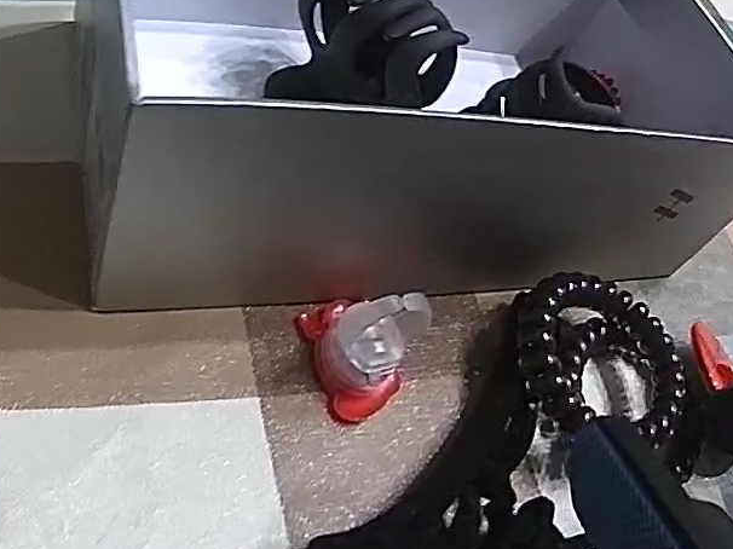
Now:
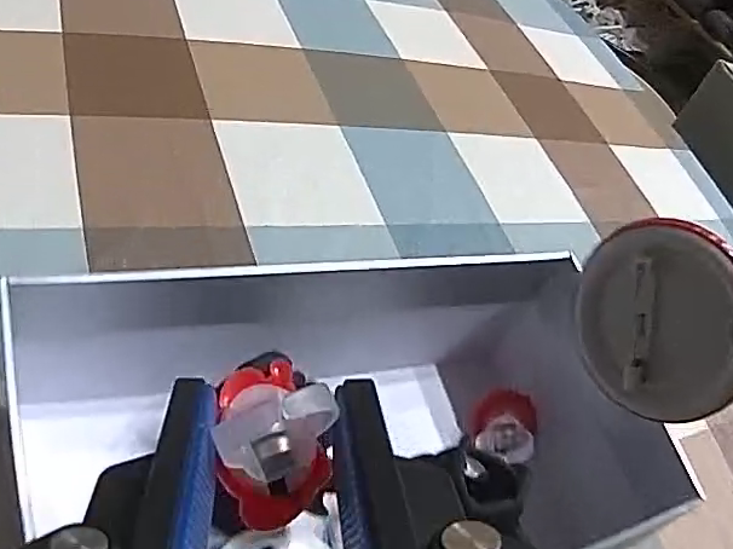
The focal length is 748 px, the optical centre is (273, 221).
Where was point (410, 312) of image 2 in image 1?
out of view
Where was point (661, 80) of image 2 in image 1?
out of view
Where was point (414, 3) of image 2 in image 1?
out of view
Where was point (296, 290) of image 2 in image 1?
out of view
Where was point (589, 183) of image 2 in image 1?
out of view
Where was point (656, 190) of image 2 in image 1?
out of view
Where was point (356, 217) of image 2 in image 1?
out of view
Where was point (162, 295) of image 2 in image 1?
out of view
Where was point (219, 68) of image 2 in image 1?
out of view
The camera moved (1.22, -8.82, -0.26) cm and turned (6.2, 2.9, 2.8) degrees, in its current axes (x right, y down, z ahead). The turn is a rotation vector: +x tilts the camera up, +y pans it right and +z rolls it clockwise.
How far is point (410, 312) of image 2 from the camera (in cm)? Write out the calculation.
In image 1: out of view, so can't triangulate
Estimated depth ≈ 23.1 cm
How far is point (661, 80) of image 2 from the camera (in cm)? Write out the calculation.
In image 1: out of view, so can't triangulate
Estimated depth ≈ 142.3 cm
